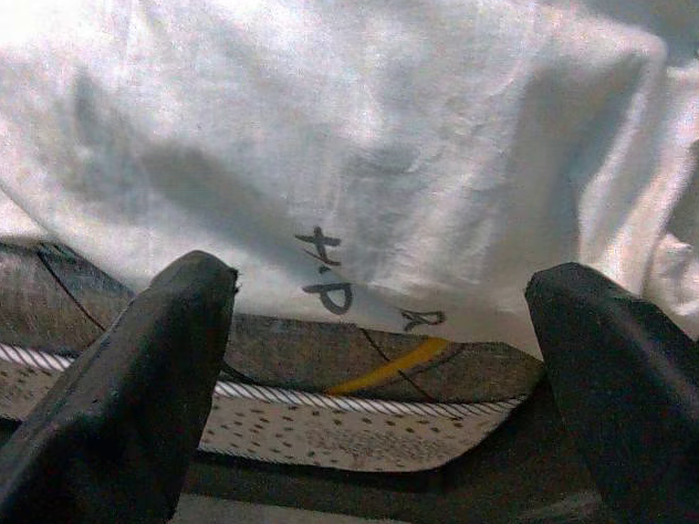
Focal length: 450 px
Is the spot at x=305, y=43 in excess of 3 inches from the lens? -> Yes.
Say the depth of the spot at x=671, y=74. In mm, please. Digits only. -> 132
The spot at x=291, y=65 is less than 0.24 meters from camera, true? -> Yes.
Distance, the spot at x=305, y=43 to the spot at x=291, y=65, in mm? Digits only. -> 8
